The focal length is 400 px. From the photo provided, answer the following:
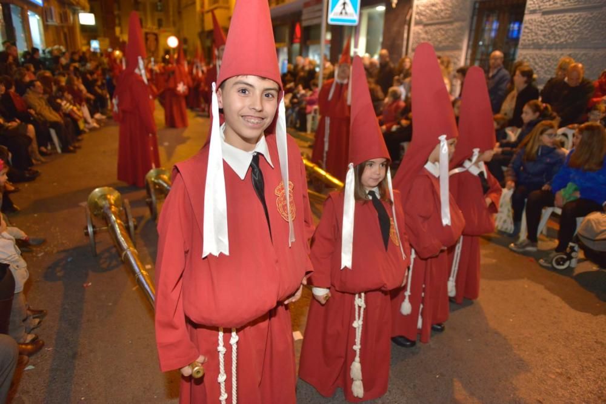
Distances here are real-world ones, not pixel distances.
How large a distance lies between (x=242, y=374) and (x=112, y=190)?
326cm

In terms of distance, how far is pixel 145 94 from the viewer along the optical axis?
6078mm

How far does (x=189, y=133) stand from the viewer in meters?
11.2

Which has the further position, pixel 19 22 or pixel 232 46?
pixel 19 22

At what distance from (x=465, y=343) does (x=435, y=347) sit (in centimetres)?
27

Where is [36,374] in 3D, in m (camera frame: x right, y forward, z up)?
(-1.81, 2.71, -1.18)

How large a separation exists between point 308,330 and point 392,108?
6870mm

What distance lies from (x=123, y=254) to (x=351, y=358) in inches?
82.4

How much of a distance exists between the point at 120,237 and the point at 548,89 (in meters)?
6.64

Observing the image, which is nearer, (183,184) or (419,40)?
(183,184)

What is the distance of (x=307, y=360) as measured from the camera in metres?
2.64

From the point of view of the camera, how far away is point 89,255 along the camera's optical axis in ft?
14.3

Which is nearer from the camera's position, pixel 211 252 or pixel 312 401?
pixel 211 252

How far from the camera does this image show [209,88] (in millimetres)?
11953

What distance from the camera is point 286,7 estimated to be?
19.1 meters

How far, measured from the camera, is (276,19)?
72.0ft

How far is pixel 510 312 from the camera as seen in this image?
374cm

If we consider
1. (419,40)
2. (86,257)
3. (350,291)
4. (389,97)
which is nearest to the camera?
(350,291)

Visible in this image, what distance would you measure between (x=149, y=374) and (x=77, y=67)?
41.9 feet

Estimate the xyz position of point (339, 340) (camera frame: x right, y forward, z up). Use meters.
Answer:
(0.23, 2.53, -0.88)

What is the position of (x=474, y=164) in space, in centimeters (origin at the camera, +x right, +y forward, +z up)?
(149, 345, 33)

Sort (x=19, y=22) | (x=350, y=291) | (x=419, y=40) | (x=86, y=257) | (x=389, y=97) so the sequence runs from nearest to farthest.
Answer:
(x=350, y=291) < (x=86, y=257) < (x=19, y=22) < (x=389, y=97) < (x=419, y=40)

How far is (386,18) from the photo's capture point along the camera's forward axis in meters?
11.9
